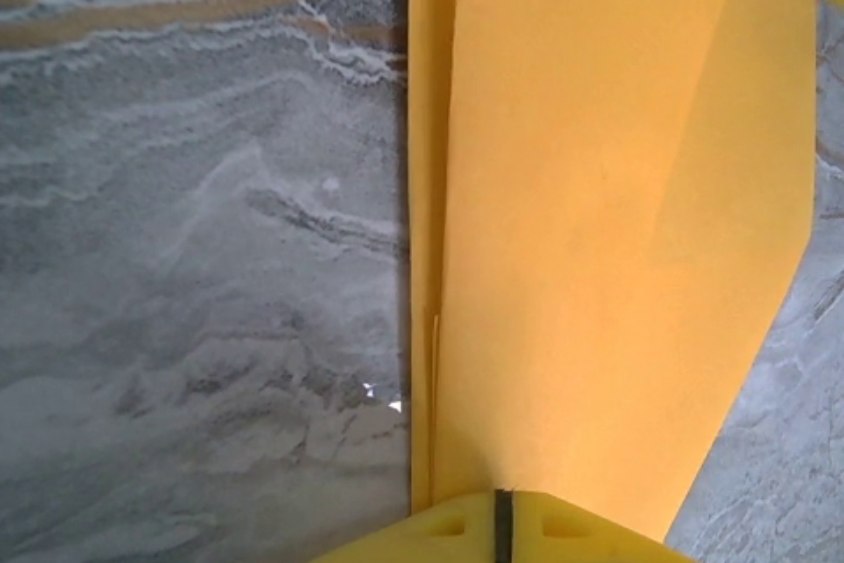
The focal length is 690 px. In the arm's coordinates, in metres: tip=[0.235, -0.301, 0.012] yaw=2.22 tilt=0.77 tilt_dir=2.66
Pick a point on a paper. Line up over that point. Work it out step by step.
Paper: pixel (625, 64)
Going straight down, the gripper lands at: (485, 526)
Gap right in the image ≈ 0.023 m
Gap up in the image ≈ 0.063 m
Image right, in the arm's axes = (cos(yaw), sin(yaw)) = (cos(2.22), sin(2.22)) = (-0.605, 0.797)
Image up, in the arm's axes = (-sin(yaw), cos(yaw)) = (-0.797, -0.605)
Move = gap right * image right + gap up * image up = 0.023 * (-0.605, 0.797) + 0.063 * (-0.797, -0.605) = (-0.064, -0.020) m
Goal = tip + move = (0.235, -0.301) + (-0.064, -0.020) = (0.171, -0.321) m
Distance to move = sqrt((-0.064)^2 + (-0.020)^2) = 0.067 m
Lined up already (within 0.02 m)? 0.067 >= 0.02, so no
